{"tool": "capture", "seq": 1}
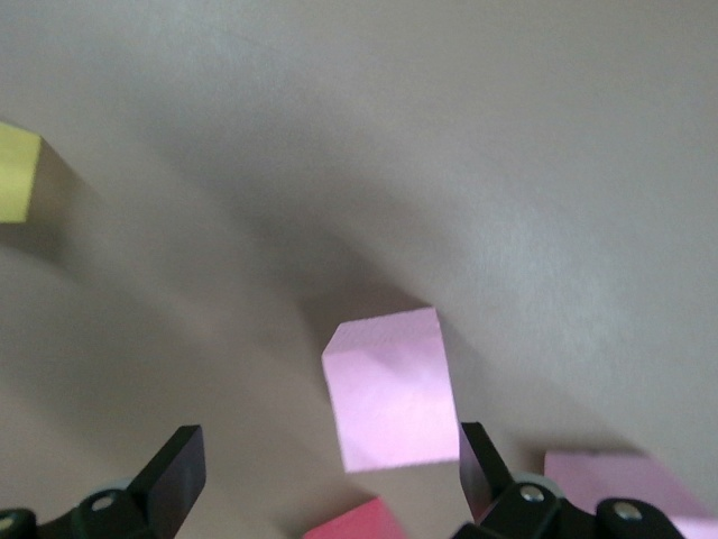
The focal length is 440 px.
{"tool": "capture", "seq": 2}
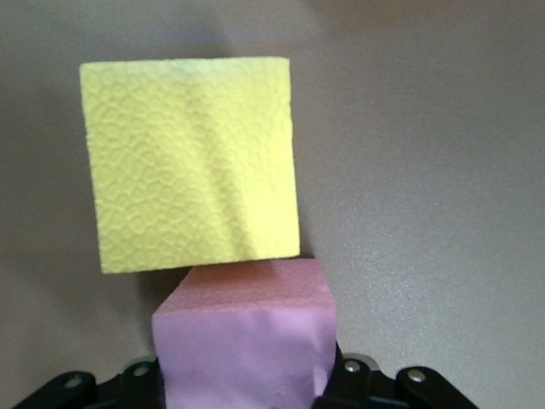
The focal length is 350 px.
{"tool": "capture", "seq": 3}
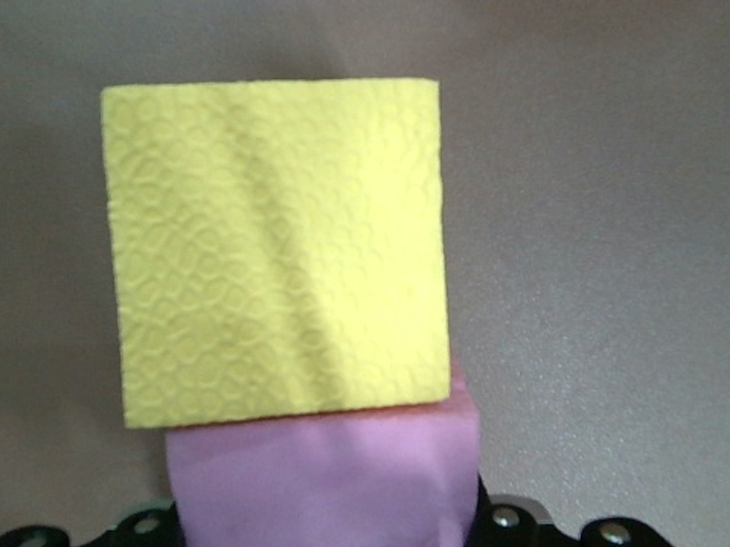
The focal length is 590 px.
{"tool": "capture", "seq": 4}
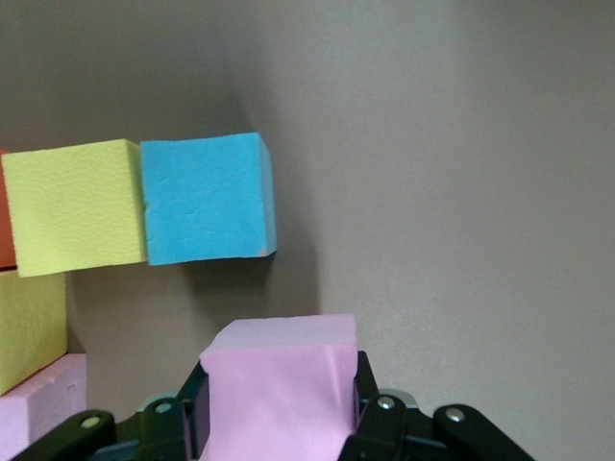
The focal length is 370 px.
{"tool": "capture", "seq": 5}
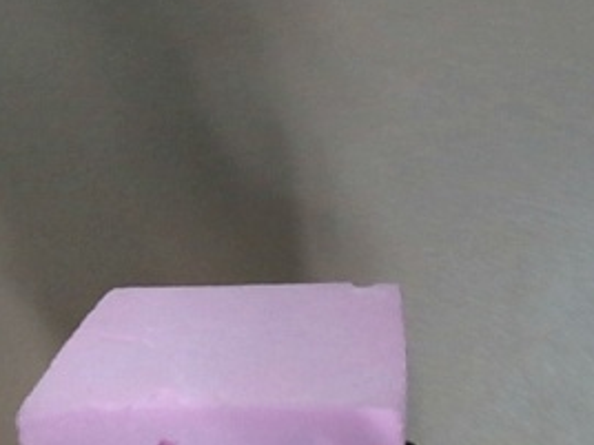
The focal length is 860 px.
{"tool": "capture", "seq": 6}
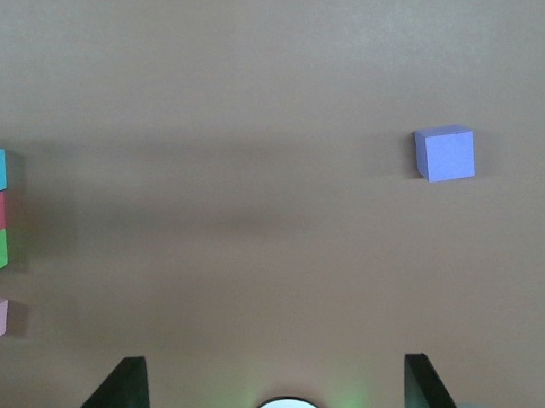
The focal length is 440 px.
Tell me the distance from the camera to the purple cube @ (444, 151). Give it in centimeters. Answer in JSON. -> {"value_cm": 53.8}
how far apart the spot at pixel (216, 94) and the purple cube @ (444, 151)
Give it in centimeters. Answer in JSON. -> {"value_cm": 31.3}
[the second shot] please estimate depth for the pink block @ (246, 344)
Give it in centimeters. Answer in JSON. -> {"value_cm": 11.1}
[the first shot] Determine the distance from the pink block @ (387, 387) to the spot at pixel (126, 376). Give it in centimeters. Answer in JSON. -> {"value_cm": 19.2}
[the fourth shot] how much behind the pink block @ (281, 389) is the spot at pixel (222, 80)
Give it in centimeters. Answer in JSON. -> {"value_cm": 10.5}
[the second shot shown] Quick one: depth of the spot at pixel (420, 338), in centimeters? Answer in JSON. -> {"value_cm": 17.6}
